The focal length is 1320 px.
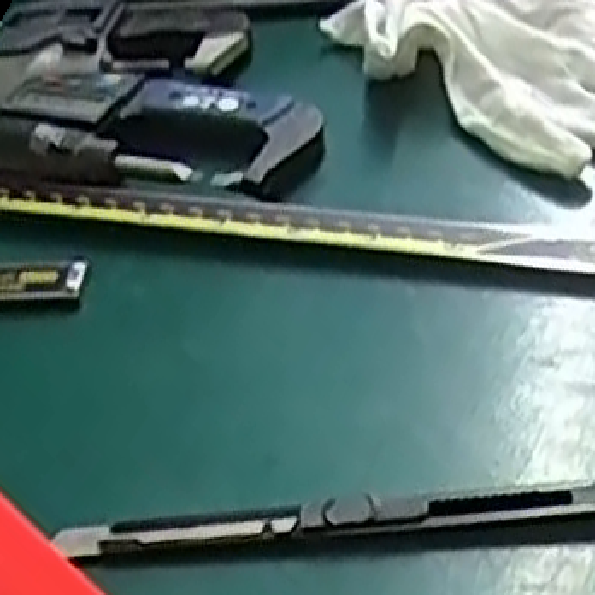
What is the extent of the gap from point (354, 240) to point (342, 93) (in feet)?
0.314

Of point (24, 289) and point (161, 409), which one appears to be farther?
point (24, 289)

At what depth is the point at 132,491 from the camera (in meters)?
0.351

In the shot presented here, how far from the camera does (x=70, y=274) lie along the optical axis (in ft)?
1.362

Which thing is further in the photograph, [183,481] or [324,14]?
[324,14]

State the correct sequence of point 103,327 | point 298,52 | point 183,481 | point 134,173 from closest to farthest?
point 183,481, point 103,327, point 134,173, point 298,52

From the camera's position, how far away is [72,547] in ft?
1.107

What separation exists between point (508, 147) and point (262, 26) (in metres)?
0.123

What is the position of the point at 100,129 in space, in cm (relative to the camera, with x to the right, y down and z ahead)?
(-6.5, -5.6, 45.1)

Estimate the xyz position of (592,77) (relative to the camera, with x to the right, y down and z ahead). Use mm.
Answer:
(100, -74, 442)

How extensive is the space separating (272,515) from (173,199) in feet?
0.441

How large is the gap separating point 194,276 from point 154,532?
0.320 feet

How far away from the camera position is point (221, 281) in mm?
406

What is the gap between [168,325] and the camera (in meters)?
0.395

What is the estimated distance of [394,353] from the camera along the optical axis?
37.9 centimetres

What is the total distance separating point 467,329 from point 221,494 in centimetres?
8.8

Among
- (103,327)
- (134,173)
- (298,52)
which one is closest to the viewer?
(103,327)

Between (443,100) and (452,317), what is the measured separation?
0.099 metres

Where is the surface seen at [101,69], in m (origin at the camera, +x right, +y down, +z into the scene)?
(-0.068, -0.080, 0.477)

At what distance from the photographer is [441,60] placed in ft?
1.487

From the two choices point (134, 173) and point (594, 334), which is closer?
point (594, 334)

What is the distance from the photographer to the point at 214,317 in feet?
1.298

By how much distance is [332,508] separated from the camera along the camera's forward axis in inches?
12.94
